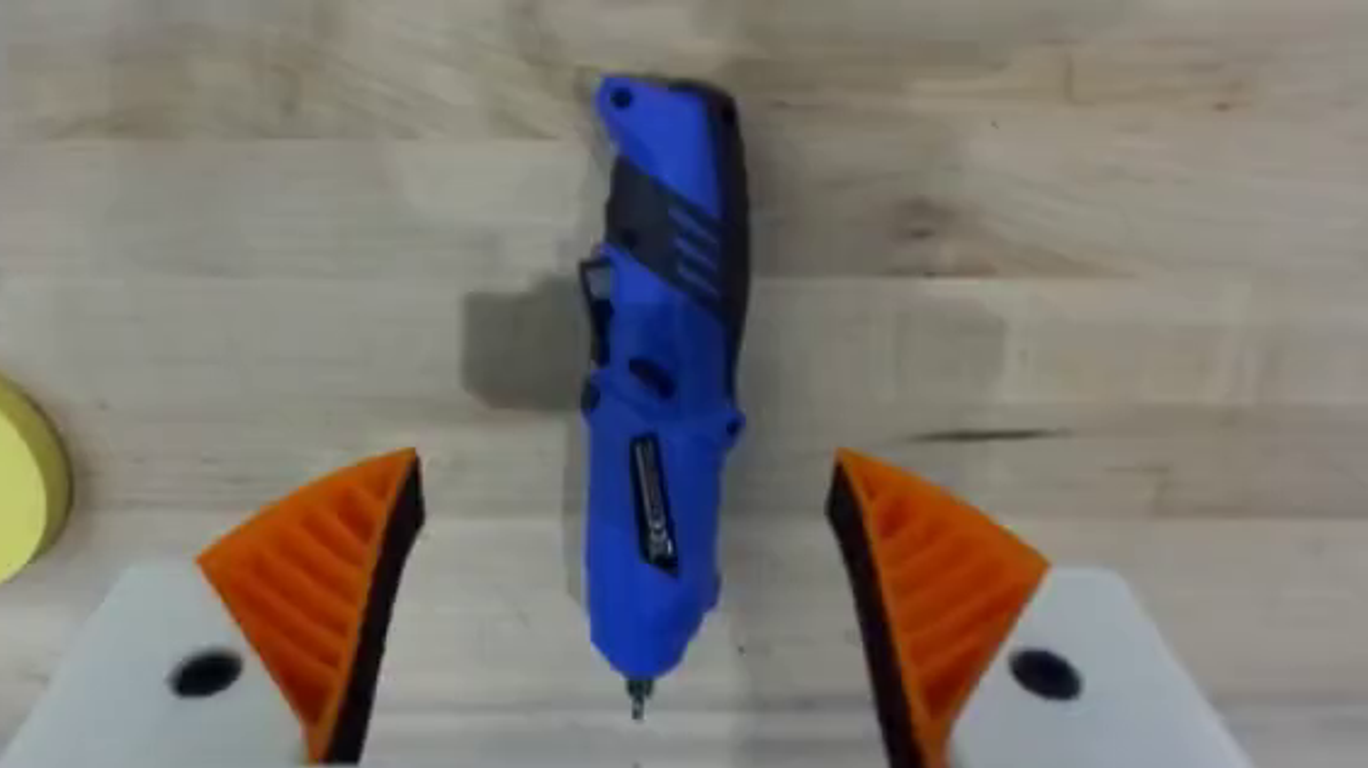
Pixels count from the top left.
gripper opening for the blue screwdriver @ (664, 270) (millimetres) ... 51
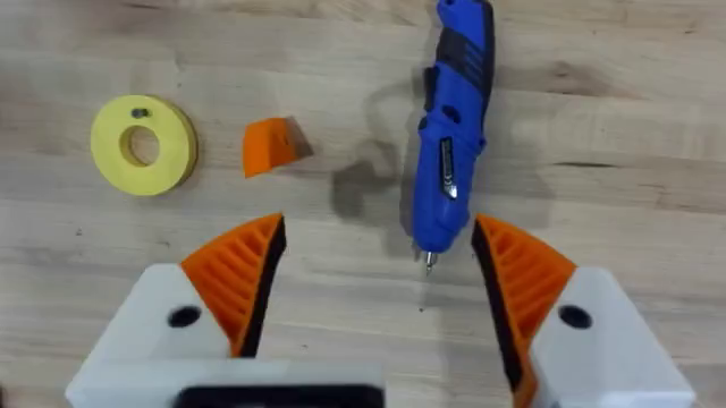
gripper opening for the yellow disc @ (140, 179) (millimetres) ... 92
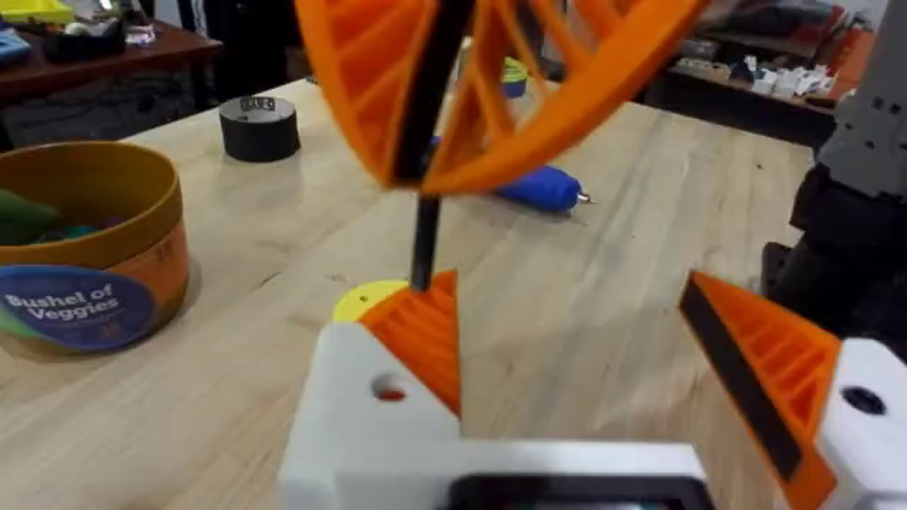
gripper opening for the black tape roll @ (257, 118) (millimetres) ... 79
